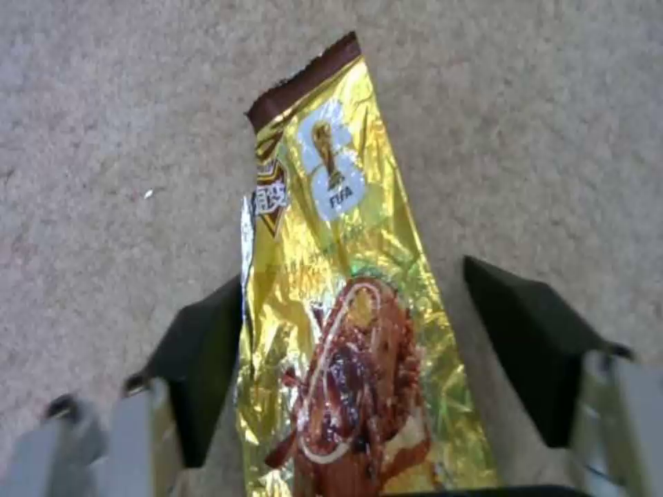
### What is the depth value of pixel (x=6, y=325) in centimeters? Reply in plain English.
The range from the camera to pixel (x=6, y=325) is 12.6 centimetres.

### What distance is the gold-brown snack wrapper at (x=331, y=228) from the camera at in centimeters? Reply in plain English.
The range from the camera to the gold-brown snack wrapper at (x=331, y=228) is 11.6 centimetres.

